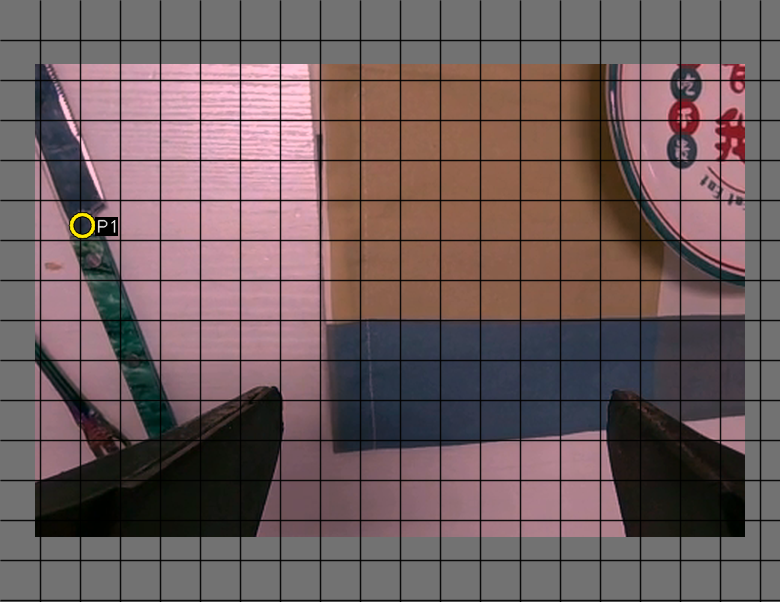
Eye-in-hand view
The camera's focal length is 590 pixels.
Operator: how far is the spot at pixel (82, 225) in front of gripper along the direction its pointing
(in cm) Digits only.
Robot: 11.3
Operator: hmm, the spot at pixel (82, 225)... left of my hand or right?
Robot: left
